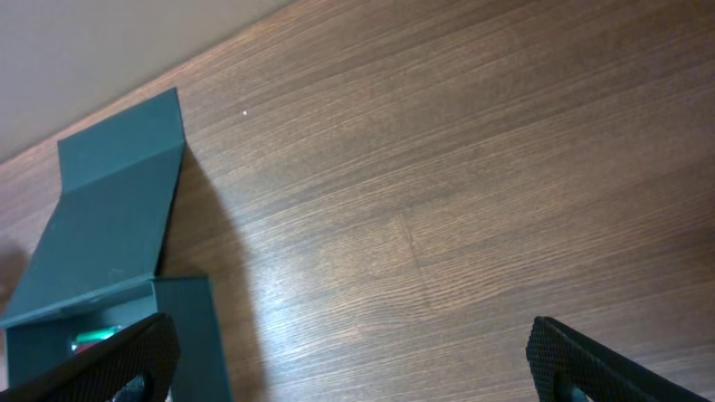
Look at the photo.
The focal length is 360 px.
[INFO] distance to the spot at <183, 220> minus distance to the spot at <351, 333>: 0.070 m
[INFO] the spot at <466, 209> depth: 0.345 m
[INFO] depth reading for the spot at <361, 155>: 0.381 m
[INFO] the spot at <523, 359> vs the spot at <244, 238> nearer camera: The spot at <523, 359>
